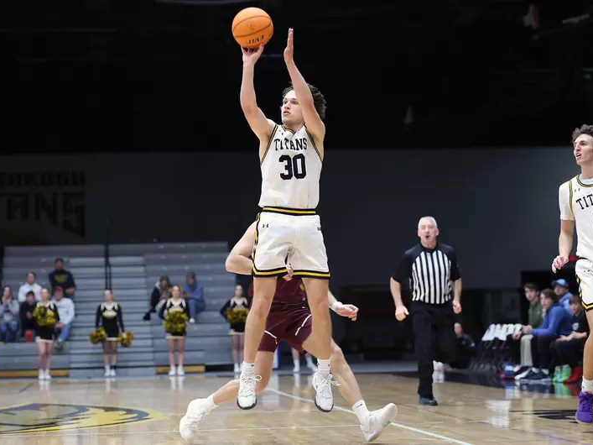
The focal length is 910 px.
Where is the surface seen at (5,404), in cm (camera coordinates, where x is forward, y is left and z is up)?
(1026, 328, -205)

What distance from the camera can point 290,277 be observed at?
5316 mm

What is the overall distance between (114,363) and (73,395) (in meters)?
6.38

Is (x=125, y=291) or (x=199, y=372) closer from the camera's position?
(x=199, y=372)

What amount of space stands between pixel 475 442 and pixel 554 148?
21547 millimetres

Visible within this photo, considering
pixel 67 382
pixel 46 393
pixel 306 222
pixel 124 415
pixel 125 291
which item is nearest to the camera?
pixel 306 222

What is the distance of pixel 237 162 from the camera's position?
25854mm

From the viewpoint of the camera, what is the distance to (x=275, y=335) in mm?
5910

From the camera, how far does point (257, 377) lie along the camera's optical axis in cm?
555

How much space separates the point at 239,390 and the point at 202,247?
18.9 meters

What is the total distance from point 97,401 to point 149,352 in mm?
9665

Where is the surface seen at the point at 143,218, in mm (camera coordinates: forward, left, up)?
(25611, 4320, 106)

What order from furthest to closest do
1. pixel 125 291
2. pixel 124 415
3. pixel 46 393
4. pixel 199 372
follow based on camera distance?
pixel 125 291 > pixel 199 372 > pixel 46 393 > pixel 124 415

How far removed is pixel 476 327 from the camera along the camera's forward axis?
70.3ft

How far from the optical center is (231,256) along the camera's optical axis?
5.67 m

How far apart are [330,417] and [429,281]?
1914mm

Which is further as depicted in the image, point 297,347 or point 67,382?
point 67,382

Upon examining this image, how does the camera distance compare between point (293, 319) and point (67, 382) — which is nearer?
point (293, 319)

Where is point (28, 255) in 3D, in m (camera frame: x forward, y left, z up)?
(23.59, 6.96, -0.86)

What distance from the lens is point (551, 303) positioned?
13.4 metres

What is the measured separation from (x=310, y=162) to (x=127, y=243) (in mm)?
19851

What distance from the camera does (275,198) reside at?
5.31 metres

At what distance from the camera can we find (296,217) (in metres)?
5.29
